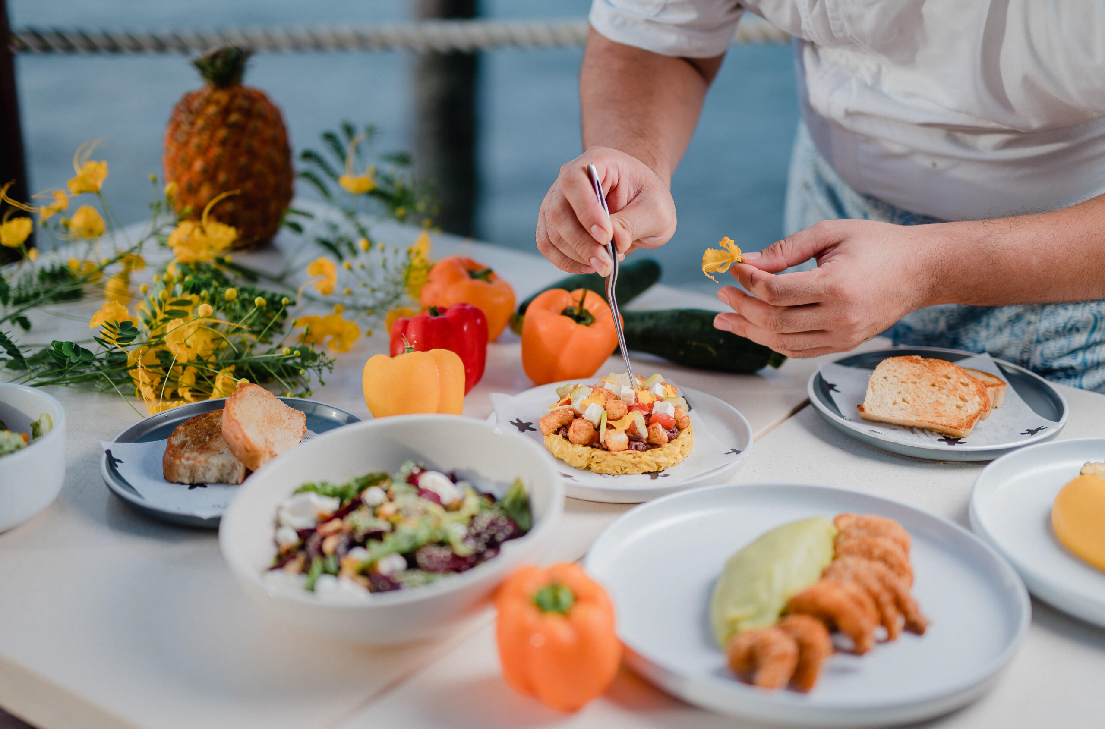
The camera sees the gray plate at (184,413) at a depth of 0.905 metres.
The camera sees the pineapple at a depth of 1.237 metres.
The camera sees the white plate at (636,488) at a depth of 0.815 metres.
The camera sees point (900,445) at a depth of 0.884 metres.
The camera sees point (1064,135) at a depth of 1.045 metres.
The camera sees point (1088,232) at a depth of 0.947 metres.
